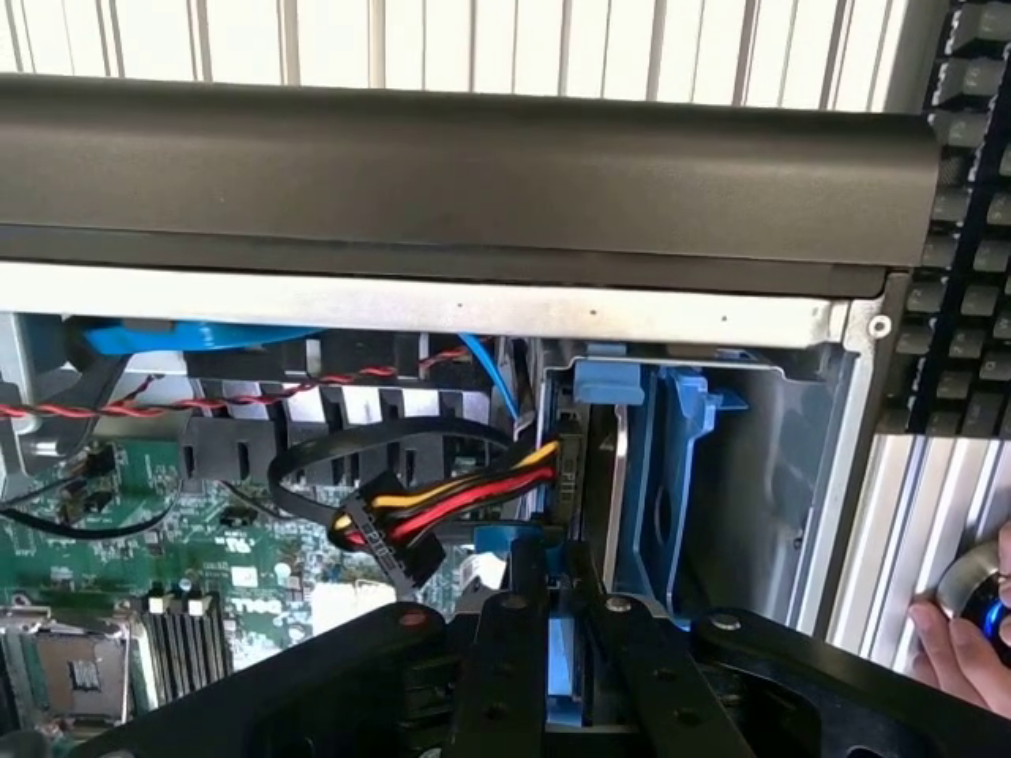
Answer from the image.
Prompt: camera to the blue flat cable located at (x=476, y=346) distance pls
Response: about 19.1 cm

